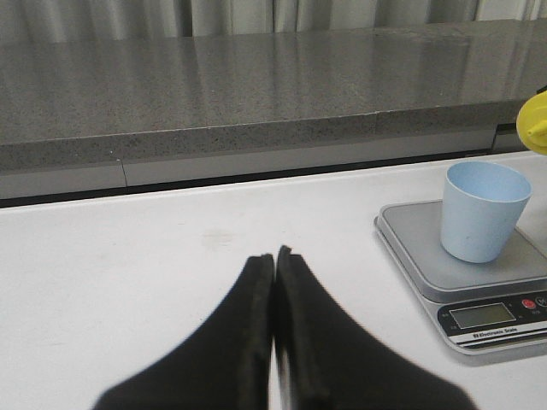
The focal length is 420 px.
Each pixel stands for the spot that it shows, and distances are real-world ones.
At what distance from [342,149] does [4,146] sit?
46.3cm

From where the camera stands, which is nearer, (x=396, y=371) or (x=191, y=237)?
(x=396, y=371)

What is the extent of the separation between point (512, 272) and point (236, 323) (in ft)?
1.347

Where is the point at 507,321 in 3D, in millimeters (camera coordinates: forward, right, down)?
(381, 210, 122)

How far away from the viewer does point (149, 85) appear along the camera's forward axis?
0.743m

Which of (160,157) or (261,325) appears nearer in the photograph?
(261,325)

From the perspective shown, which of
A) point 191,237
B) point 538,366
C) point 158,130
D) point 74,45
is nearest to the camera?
point 538,366

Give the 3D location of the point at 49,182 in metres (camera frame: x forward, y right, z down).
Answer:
(0.587, -0.312, -0.005)

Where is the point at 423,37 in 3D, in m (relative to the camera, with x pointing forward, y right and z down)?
(1.046, 0.370, -0.369)

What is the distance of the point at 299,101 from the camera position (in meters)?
0.661

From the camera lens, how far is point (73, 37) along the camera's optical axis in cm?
107.3

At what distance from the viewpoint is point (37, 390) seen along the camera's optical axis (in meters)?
0.350

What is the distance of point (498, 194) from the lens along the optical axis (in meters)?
0.418

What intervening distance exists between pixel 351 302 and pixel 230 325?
14.44 inches

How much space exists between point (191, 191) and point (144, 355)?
0.913 feet

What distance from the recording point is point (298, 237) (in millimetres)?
521

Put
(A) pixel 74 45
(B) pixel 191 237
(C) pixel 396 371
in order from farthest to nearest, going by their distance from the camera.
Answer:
(A) pixel 74 45
(B) pixel 191 237
(C) pixel 396 371

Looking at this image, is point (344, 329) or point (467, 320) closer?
point (344, 329)

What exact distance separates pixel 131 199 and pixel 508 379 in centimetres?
49.2

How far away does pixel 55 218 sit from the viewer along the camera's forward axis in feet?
1.852

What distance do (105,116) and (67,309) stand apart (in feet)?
0.984

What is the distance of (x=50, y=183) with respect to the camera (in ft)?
1.930

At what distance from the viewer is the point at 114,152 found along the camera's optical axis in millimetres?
574
